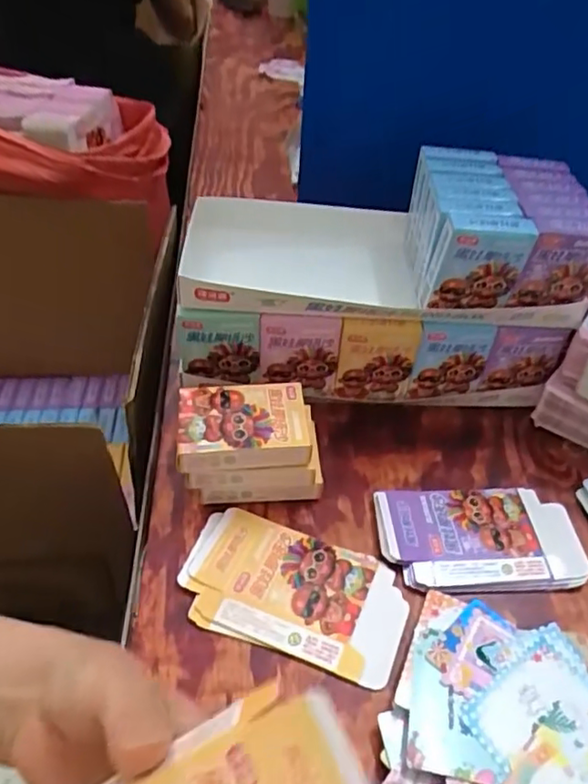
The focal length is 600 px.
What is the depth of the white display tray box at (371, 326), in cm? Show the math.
Edge pixels: (177, 285), (580, 324)
Actual span ≈ 38.3 cm
Span in pixels = √((580 − 177)² + (324 − 285)²) = 405 px
Distance from the camera = focal length × actual span ÷ span in pixels = 600 × 38.3 ÷ 405 = 56.7 cm
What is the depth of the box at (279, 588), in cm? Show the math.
Edge pixels: (187, 557), (402, 636)
Actual span ≈ 15.7 cm
Span in pixels = √((402 − 187)² + (636 − 557)²) = 229 px
Distance from the camera = focal length × actual span ÷ span in pixels = 600 × 15.7 ÷ 229 = 41.1 cm
